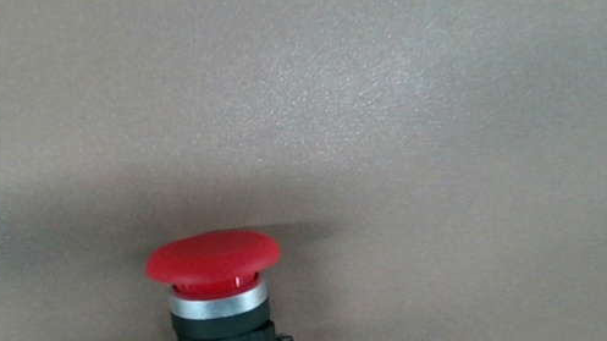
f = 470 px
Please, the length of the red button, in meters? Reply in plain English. Physically, the red button is about 0.039 metres in length.
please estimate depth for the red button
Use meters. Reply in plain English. The distance from the camera to the red button is 0.137 metres.
